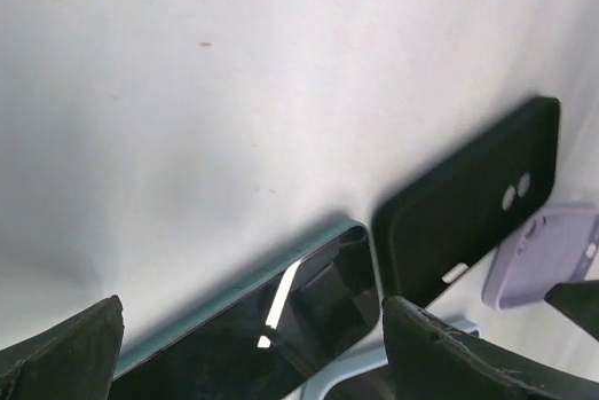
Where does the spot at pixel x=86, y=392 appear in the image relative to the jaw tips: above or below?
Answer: below
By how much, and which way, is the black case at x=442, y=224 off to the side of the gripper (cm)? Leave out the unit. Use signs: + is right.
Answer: +10.7
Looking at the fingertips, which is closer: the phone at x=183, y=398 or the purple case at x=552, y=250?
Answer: phone
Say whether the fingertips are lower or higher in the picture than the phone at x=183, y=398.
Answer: higher
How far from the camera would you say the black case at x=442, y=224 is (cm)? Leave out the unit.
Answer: 25.0
